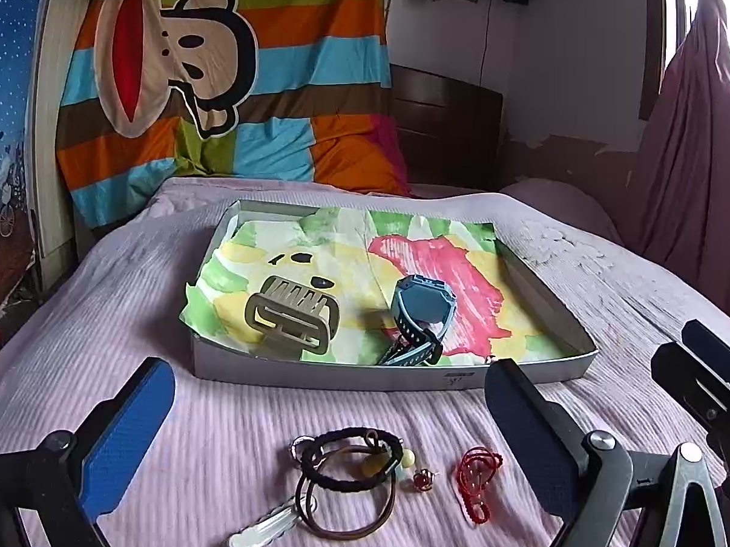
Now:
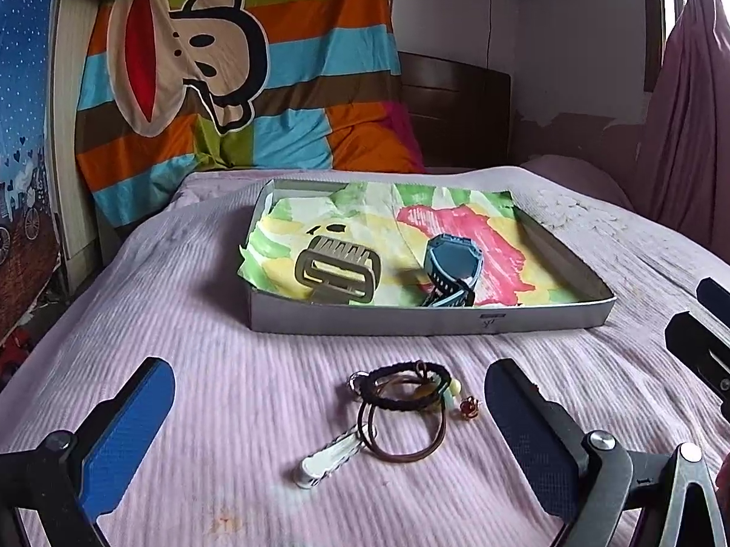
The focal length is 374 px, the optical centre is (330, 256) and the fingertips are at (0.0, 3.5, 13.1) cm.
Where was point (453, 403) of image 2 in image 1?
[406, 474]
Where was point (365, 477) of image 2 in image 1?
out of view
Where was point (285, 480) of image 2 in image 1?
out of view
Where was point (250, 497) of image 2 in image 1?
out of view
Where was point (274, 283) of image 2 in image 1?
[224, 323]
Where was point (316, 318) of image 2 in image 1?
[263, 372]
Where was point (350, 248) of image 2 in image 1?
[305, 293]
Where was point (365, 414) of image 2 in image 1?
[304, 486]
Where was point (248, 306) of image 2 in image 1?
[191, 352]
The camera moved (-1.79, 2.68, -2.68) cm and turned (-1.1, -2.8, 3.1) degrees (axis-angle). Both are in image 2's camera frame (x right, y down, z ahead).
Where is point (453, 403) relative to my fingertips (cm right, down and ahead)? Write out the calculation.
Same point in image 1: (406, 474)
Lens distortion: too large to triangulate
Depth ≈ 20.1 cm
Right of the camera ≈ 7.3 cm
Down from the camera ≈ 8.7 cm
From the fingertips = (right, down, depth) − fingertips = (7.3, 8.7, 20.1) − (0.0, 3.5, 13.1) = (7.3, 5.2, 7.0) cm
Would the fingertips close on that exact spot? no
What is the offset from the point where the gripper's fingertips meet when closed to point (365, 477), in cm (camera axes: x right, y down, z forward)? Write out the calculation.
Same point in image 1: out of view, so can't triangulate
Depth ≈ 16.0 cm
Right of the camera ≈ 1.7 cm
Down from the camera ≈ 10.9 cm
From the fingertips = (right, down, depth) − fingertips = (1.7, 10.9, 16.0) − (0.0, 3.5, 13.1) = (1.7, 7.4, 2.9) cm
Would the fingertips close on that exact spot? no
